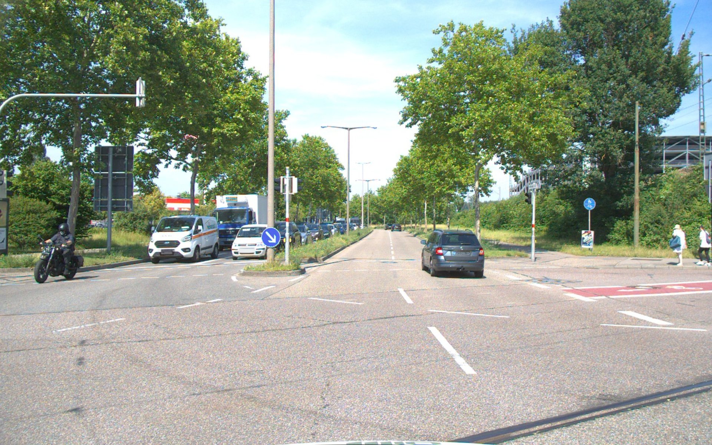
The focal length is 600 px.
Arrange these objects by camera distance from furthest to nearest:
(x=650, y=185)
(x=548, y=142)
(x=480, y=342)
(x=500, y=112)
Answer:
(x=650, y=185) → (x=548, y=142) → (x=500, y=112) → (x=480, y=342)

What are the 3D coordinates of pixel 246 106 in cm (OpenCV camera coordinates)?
(-707, -652, 3660)

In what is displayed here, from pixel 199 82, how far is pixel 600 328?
2002 centimetres

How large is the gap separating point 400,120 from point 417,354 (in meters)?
28.7

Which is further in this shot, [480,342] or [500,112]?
[500,112]

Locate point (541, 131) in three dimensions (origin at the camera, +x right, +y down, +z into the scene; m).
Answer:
(9.44, -4.37, 31.55)

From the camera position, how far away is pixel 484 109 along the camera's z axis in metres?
32.0

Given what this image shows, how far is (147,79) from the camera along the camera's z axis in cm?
2272

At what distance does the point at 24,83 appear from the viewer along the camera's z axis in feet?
86.8

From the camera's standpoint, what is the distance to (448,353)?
7254 mm

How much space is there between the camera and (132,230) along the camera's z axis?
49586 millimetres

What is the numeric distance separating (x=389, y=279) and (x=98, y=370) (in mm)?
11867

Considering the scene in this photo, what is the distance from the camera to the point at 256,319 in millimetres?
9924

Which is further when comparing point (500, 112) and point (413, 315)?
point (500, 112)

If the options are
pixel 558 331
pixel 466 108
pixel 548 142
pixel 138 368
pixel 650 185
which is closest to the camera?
pixel 138 368

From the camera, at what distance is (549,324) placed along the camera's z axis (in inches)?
374

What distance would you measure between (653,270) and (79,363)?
20.7m

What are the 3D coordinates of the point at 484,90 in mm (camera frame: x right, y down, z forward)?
(6418, -6390, 31283)

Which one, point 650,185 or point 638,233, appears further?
point 650,185

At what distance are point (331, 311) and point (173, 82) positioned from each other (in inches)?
672

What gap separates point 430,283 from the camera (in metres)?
16.5

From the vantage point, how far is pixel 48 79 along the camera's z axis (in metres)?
21.5

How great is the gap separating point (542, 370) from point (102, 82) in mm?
25340
